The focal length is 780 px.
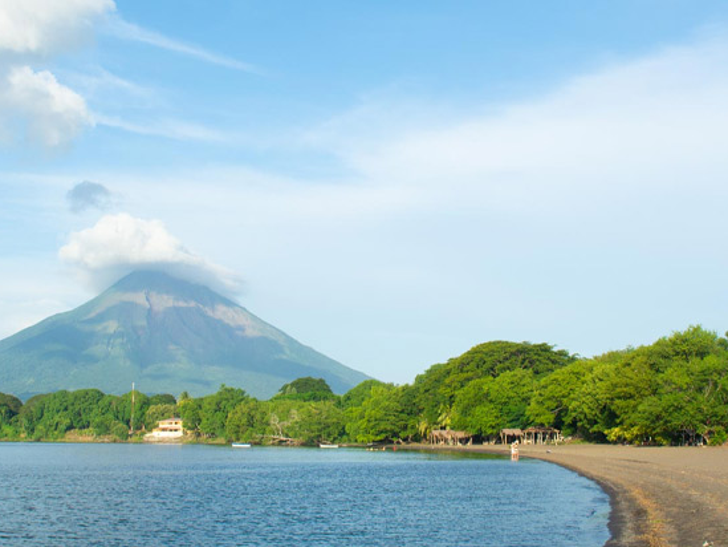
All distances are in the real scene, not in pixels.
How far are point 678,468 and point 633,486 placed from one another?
943 cm

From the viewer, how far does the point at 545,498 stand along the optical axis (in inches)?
1602

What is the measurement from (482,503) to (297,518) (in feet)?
32.5

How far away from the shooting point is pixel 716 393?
74281 millimetres

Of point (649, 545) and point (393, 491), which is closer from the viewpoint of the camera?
point (649, 545)

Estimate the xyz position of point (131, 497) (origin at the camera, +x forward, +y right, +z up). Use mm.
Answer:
(45555, -13625, -13125)

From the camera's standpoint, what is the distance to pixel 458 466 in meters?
72.2

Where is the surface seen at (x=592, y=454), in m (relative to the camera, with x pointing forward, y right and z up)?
(75.84, 22.02, -17.51)

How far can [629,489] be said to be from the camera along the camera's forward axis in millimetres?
41112

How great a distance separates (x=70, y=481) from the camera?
58793 mm

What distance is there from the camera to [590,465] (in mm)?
62055

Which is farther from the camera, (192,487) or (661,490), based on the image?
(192,487)

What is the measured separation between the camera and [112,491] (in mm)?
49435

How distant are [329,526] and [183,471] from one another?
43037 mm

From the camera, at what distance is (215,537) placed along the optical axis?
2902cm

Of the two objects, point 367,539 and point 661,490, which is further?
point 661,490

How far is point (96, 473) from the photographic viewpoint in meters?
70.1

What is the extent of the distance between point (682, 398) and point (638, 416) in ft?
18.9

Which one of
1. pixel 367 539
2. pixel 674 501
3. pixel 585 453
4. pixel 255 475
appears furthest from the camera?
pixel 585 453

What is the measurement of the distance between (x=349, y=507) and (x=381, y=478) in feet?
68.4

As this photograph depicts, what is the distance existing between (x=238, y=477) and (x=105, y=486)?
11.6m

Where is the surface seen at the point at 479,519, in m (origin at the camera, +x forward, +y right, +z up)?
(32.47, 4.79, -10.22)

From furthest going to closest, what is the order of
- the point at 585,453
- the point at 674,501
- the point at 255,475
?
the point at 585,453
the point at 255,475
the point at 674,501
